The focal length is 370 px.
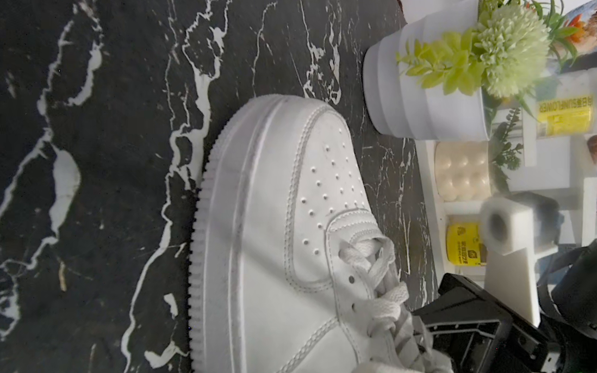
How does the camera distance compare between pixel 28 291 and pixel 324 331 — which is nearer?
pixel 28 291

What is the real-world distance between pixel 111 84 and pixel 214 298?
0.302 ft

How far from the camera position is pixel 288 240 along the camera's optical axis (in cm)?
17.3

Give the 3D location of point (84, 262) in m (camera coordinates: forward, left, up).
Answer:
(0.148, 0.077, -0.027)

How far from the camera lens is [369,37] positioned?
397 millimetres

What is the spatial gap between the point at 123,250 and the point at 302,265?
0.073 m

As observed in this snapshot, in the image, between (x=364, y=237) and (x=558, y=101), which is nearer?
(x=364, y=237)

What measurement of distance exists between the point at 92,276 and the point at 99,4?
9.9 cm

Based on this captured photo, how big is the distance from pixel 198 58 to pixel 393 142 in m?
0.294

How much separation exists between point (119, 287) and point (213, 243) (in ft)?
0.126

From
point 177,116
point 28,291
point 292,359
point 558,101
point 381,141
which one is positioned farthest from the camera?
point 558,101

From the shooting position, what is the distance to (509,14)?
10.30 inches

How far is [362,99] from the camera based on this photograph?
369mm

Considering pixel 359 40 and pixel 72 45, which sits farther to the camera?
pixel 359 40

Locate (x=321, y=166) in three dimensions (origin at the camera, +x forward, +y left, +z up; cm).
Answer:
(19.0, -1.3, 0.9)

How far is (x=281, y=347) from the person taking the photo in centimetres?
16.2

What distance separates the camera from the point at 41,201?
0.457 feet

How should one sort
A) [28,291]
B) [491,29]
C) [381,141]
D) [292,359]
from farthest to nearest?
[381,141]
[491,29]
[292,359]
[28,291]

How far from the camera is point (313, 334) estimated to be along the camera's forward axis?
0.543 feet

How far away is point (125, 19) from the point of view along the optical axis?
0.555 feet

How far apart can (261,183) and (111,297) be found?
73 millimetres

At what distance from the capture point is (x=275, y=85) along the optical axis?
9.85 inches

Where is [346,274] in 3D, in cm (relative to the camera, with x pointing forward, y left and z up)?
(17.6, -2.5, -4.1)
